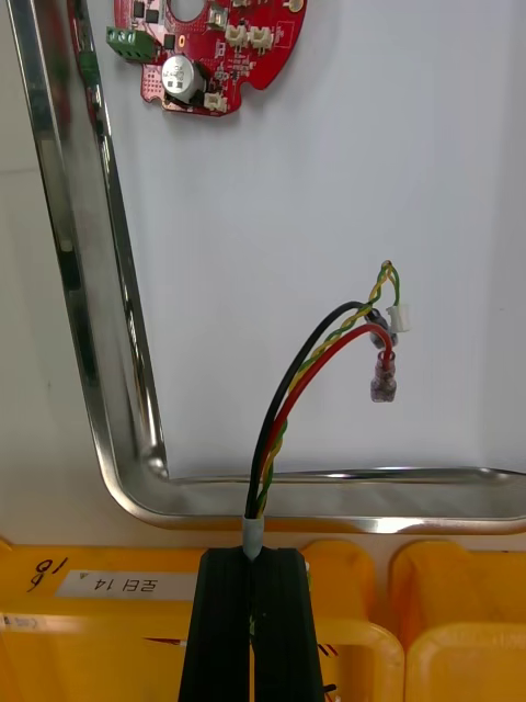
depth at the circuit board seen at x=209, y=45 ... 19.1 cm.
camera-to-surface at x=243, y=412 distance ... 25.4 cm.
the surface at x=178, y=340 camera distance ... 24.6 cm.
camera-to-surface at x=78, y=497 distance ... 28.9 cm.
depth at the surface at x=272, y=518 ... 24.0 cm.
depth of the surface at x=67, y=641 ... 32.6 cm.
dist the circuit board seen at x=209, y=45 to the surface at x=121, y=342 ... 15.0 cm.
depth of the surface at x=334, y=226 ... 21.7 cm.
